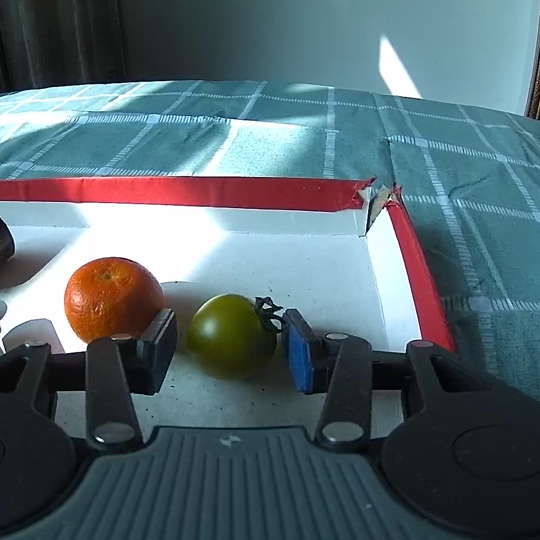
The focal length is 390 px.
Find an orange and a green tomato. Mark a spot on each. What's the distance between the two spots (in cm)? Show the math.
Orange: at (113, 295), depth ~ 15.1 cm
Green tomato: at (228, 342), depth ~ 12.4 cm
Gap in the image plane ~ 4.8 cm
Depth gap = 15.1 - 12.4 = 2.7 cm
Distance = sqrt(gap in the image plane**2 + depth gap**2) = sqrt(4.8**2 + 2.7**2) = 5.5 cm
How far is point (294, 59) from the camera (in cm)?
95.9
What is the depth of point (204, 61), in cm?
108.7
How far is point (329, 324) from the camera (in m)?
0.172
